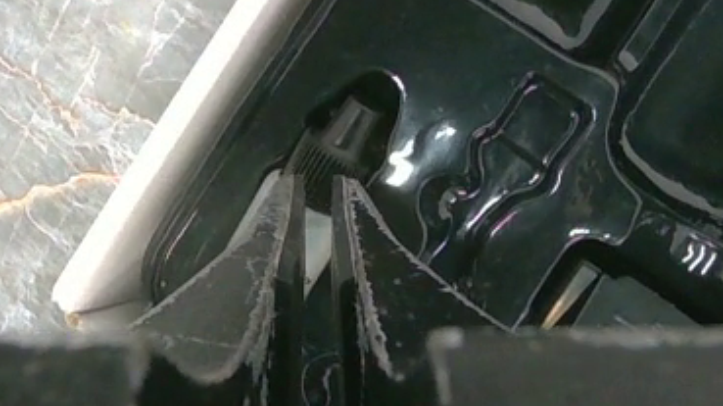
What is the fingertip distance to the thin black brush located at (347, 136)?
About 14 mm straight-line.

